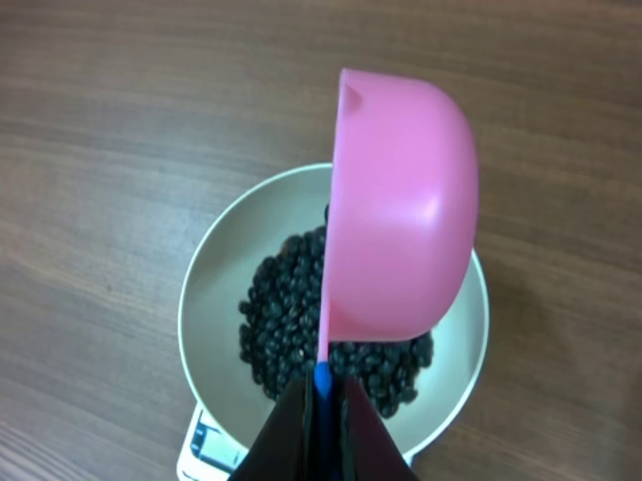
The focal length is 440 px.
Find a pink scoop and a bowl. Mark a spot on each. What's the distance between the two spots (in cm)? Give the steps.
Pink scoop: at (405, 173), depth ≈ 8.8 cm
Bowl: at (278, 209), depth ≈ 27.5 cm
Offset across the image ≈ 4.6 cm
Depth offset = 27.5 - 8.8 = 18.7 cm
Straight-line distance = sqrt(offset across the image^2 + depth offset^2) = sqrt(4.6^2 + 18.7^2) = 19.3 cm
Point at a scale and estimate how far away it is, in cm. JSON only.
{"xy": [210, 458], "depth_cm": 30.0}
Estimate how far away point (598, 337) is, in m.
0.294
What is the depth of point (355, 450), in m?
0.063
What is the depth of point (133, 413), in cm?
33.9
